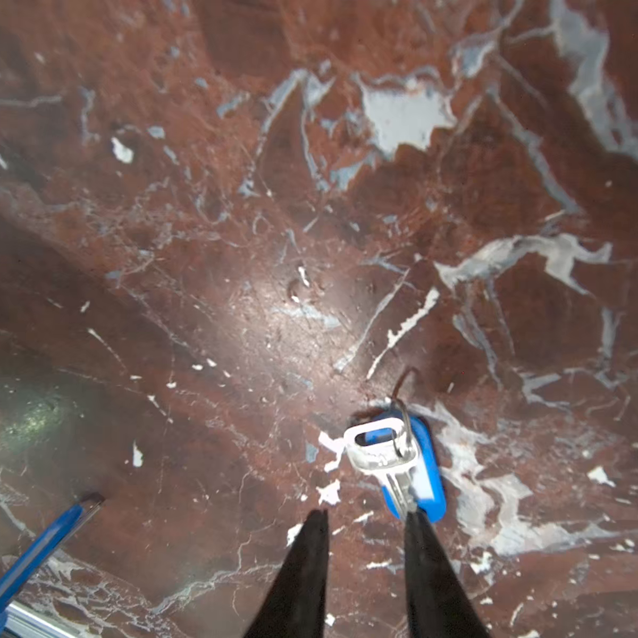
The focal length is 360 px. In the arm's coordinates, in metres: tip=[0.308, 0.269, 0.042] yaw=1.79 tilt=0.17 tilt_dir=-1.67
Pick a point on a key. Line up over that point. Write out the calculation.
Key: pixel (383, 450)
Spot straight below the gripper: (380, 442)
Error right in the image ~ 0.001 m
Error up in the image ~ -0.002 m
Image right, in the arm's axes = (cos(yaw), sin(yaw)) = (cos(1.79), sin(1.79)) = (-0.217, 0.976)
Image up, in the arm's axes = (-sin(yaw), cos(yaw)) = (-0.976, -0.217)
Move = error right * image right + error up * image up = 0.001 * (-0.217, 0.976) + (-0.002) * (-0.976, -0.217) = (0.002, 0.001) m
Goal = tip + move = (0.308, 0.269) + (0.002, 0.001) = (0.310, 0.270) m
Distance to move = sqrt(0.002**2 + 0.001**2) = 0.002 m
Already lined up (within 0.02 m)? 0.002 < 0.02, so yes
